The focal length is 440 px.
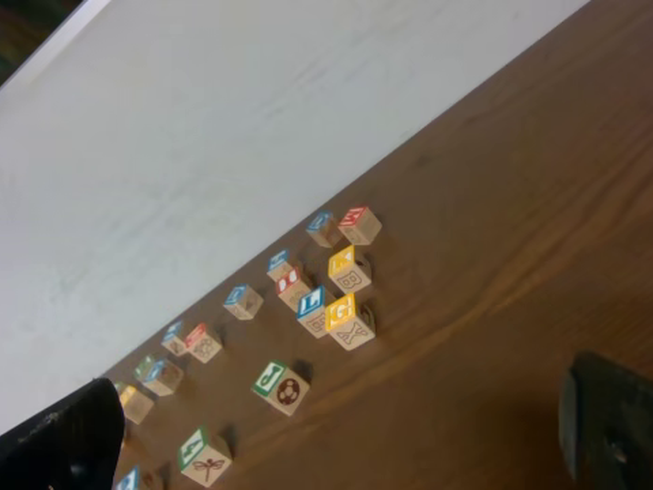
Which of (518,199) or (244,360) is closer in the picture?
(518,199)

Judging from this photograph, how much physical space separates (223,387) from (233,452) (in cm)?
9.0

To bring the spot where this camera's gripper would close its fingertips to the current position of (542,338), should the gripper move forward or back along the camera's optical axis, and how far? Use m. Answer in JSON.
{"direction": "forward", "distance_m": 0.170}

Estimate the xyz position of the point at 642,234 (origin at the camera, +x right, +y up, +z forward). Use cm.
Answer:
(19.6, 0.6, 27.0)

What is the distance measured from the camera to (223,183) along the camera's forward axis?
59.7 centimetres

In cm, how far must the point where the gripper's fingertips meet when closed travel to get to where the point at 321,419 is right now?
26.0

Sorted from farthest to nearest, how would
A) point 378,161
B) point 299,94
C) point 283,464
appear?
point 378,161
point 299,94
point 283,464

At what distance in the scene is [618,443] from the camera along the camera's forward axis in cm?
7.6

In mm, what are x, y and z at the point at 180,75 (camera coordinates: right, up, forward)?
(-175, 203, 528)

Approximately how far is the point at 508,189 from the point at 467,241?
0.063 meters

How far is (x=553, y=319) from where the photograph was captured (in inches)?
10.61

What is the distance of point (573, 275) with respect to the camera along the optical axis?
28.2 cm

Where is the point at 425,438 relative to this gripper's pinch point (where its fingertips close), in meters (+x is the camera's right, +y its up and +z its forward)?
(0.060, -0.084, 0.174)

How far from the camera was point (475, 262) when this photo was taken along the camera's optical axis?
349mm

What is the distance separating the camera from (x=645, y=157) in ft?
1.021

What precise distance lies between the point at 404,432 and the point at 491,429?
0.058 m

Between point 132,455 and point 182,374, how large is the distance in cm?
9.8

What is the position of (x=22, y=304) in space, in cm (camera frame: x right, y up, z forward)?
(-45.1, -8.8, 65.2)

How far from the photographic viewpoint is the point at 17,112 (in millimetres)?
528

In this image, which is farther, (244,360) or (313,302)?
(244,360)

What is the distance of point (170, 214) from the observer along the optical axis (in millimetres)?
609

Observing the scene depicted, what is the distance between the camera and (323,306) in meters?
0.386

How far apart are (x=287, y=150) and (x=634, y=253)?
421 mm

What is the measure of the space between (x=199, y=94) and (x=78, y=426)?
20.61 inches

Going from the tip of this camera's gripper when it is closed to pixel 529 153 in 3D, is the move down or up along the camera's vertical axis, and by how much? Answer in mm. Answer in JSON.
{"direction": "up", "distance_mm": 119}

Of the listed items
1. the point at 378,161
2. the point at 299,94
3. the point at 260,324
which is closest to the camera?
the point at 260,324

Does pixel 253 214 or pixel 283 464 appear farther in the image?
pixel 253 214
